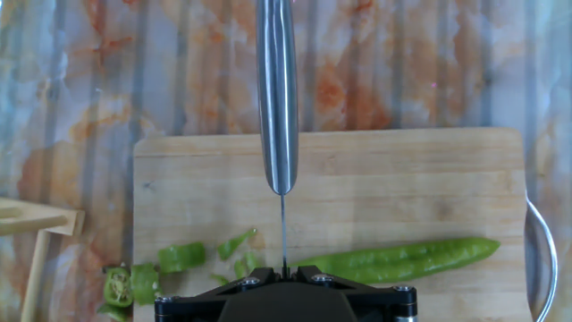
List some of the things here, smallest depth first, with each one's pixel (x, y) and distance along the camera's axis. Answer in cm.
long green pepper: [421, 259], 32.7 cm
green pepper slice: [146, 287], 33.3 cm
green pepper slice: [172, 258], 33.8 cm
green pepper slice: [240, 270], 34.5 cm
green pepper slice: [117, 292], 34.5 cm
green pepper slice: [250, 258], 34.6 cm
green pepper slice: [225, 249], 34.8 cm
wooden cutting board: [356, 190], 34.9 cm

